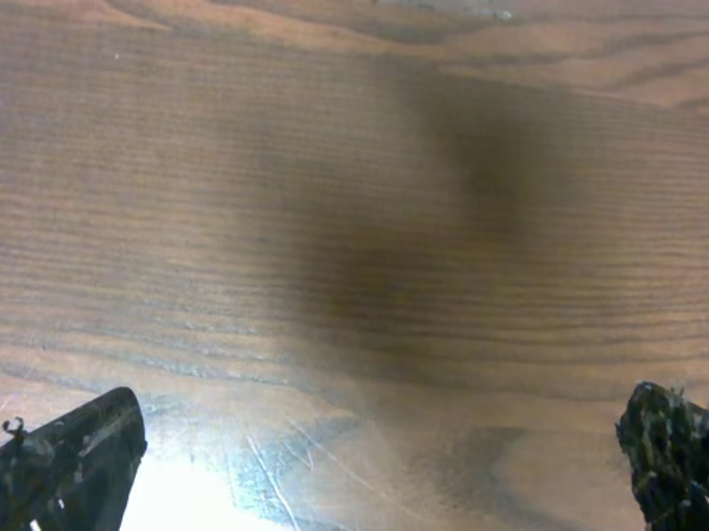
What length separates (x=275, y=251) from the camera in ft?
0.744

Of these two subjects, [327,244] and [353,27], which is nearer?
[327,244]

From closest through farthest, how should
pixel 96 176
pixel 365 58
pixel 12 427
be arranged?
pixel 12 427
pixel 96 176
pixel 365 58

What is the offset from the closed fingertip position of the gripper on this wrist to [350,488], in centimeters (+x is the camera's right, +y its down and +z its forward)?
(-0.5, 6.4, 11.5)

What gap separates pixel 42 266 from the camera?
0.706 ft

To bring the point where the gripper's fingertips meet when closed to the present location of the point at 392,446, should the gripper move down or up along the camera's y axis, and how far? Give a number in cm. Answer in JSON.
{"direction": "down", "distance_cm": 4.7}

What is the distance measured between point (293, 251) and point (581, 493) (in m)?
0.177

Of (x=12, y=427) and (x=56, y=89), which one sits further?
(x=56, y=89)

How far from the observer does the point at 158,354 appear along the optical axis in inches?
8.39

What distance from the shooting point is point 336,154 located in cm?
23.9

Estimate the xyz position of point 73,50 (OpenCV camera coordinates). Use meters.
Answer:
(-0.136, -0.104, 0.236)

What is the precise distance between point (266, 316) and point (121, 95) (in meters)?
0.128

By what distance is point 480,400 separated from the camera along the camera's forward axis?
0.731ft

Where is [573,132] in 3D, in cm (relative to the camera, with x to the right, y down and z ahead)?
(12.0, -7.3, 25.5)

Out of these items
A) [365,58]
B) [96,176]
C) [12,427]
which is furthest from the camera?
[365,58]

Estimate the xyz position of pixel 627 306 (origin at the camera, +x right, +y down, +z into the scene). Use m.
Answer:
(0.140, 0.021, 0.239)

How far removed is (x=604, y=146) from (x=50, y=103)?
0.924 feet

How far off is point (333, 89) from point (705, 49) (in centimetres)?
22.7

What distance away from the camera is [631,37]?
0.892 feet

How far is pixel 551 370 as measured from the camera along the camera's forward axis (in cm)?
22.9

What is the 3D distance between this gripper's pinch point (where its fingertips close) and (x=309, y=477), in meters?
0.131

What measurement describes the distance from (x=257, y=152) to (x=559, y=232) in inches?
6.20

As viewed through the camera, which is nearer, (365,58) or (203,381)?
(203,381)

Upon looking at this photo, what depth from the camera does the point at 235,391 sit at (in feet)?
0.700

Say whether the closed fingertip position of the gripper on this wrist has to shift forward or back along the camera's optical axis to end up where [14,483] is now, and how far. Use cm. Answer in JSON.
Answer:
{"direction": "back", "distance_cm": 2.9}

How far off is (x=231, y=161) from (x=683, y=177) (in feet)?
0.798

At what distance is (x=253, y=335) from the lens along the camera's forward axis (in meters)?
0.218
